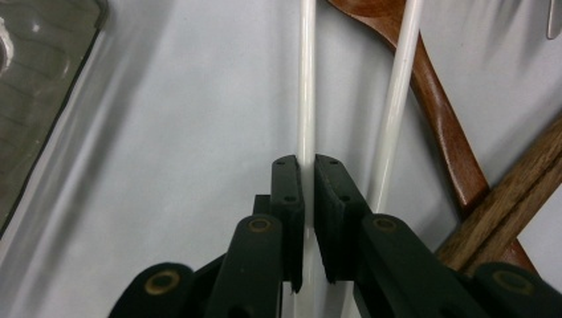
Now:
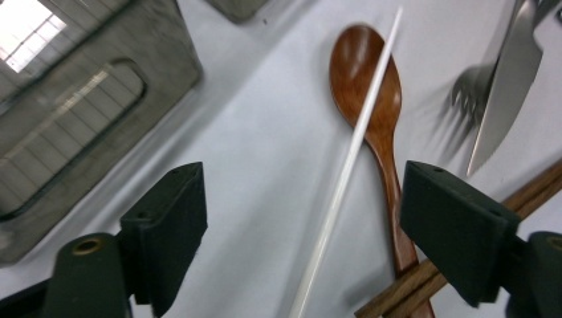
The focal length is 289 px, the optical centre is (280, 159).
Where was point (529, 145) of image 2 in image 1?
out of view
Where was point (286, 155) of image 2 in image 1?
[265, 89]
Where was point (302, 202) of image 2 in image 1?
[305, 148]
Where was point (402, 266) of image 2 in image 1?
[466, 201]
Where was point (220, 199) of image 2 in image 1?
[192, 176]
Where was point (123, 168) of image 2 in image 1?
[50, 172]
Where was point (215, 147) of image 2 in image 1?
[162, 107]
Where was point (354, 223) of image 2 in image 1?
[385, 158]
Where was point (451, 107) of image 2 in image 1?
out of view
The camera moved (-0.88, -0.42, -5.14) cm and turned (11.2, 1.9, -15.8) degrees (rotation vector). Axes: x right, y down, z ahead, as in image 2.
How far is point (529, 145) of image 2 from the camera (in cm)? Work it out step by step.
Same point in image 1: out of view, so can't triangulate
Depth by eye ≈ 17.5 cm
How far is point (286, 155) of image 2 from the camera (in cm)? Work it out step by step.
Same point in image 1: (265, 89)
Lens distortion: small
Corrected for the turn = (265, 89) rotated by (-11.2, -1.9, 15.8) degrees = (268, 143)
Parallax in x = 268 − 286 = -18 px
Pixels from centre = 268 − 280 = -12 px
Depth = (focal length × move right − pixels from centre × move ahead) / parallax = (289 × (-0.88) − (-12) × (-5.14)) / (-18) = (-254.32 − 61.68) / (-18) = -316 / (-18) = 17.6 cm
